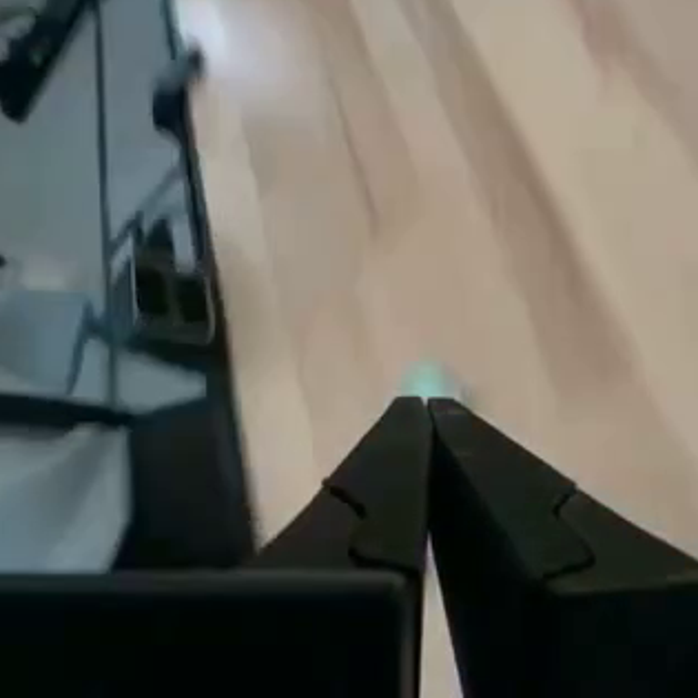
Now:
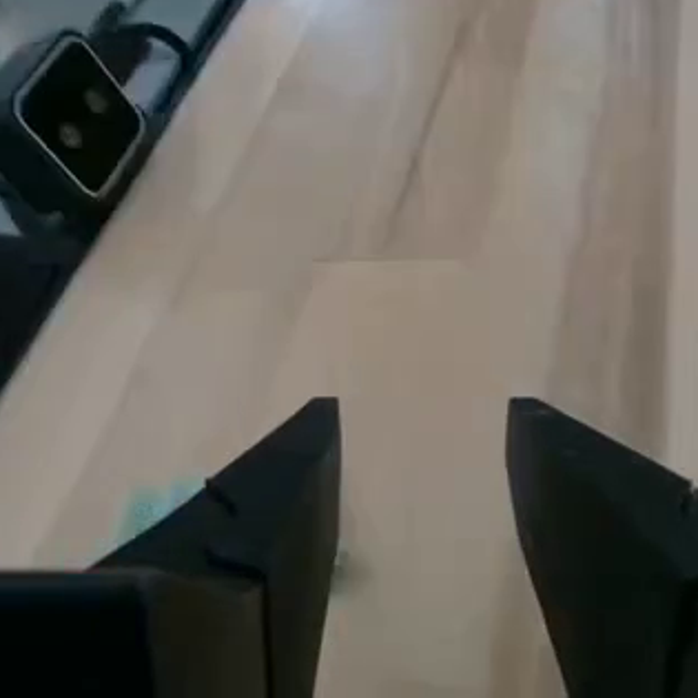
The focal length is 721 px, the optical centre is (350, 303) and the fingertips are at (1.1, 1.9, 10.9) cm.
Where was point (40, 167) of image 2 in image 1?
[172, 344]
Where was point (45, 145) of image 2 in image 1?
[166, 334]
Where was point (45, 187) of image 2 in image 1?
[182, 349]
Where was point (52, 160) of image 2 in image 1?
[176, 340]
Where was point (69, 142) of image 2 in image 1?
[176, 323]
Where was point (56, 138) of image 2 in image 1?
[168, 322]
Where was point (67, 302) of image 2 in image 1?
[245, 403]
